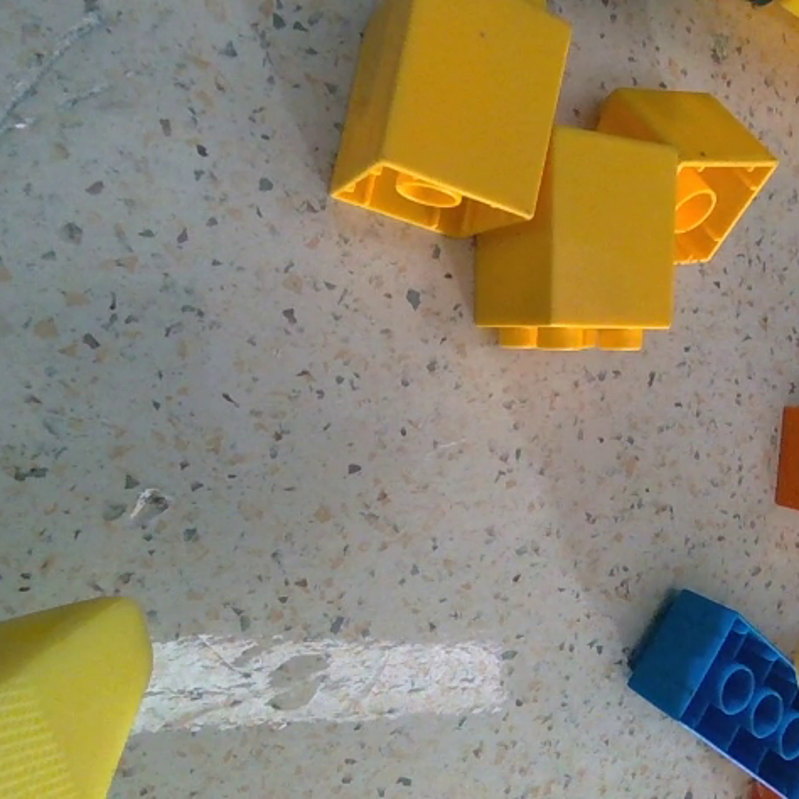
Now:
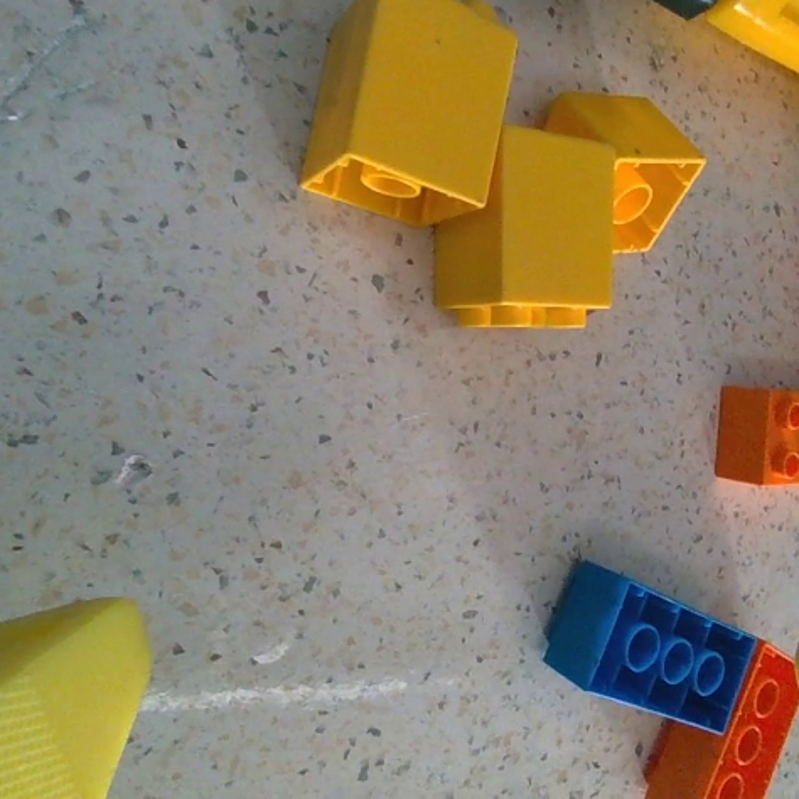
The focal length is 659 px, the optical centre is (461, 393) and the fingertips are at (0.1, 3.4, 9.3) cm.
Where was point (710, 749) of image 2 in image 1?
out of view
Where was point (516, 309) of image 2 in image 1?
[566, 330]
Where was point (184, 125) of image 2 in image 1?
[205, 131]
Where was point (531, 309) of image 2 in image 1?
[583, 330]
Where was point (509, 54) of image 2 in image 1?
[561, 48]
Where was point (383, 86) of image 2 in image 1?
[421, 85]
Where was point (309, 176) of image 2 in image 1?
[339, 184]
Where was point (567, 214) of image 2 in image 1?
[623, 226]
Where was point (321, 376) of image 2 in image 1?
[351, 401]
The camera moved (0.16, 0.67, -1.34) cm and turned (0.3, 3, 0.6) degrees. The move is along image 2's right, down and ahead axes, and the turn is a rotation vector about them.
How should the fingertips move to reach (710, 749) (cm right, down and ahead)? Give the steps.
Match in image 1: out of view, so can't triangulate
Depth ≈ 21.1 cm
Right of the camera ≈ 8.1 cm
Down from the camera ≈ 11.6 cm
From the fingertips = (right, down, depth) − fingertips = (8.1, 11.6, 21.1) − (0.1, 3.4, 9.3) = (8.0, 8.2, 11.8) cm
Would the fingertips close on that exact spot? no
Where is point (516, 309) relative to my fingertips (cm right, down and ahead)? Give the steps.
Match in image 1: (566, 330)
Lens distortion: small
Without the rotation = (566, 330) rotated by (-0.3, -3, -0.6) degrees = (530, 333)
Shift in y = 333 − 309 = 24 px
Pixels from centre = 333 − 393 = -60 px
Depth = (focal length × move down − pixels from centre × move ahead) ÷ shift = (659 × 0.67 − (-60) × (-1.34)) ÷ 24 = (441.53 − 80.4) ÷ 24 = 361.13 ÷ 24 = 15.0 cm
Right of the camera = (x − centre x) × depth ÷ focal length = (516 − 461) × 15.0 ÷ 659 = 1.3 cm
Down from the camera = (y − centre y) × depth ÷ focal length = (309 − 393) × 15.0 ÷ 659 = -1.9 cm
From the fingertips = (right, down, depth) − fingertips = (1.3, -1.9, 15.0) − (0.1, 3.4, 9.3) = (1.2, -5.3, 5.7) cm
Would the fingertips close on that exact spot? no
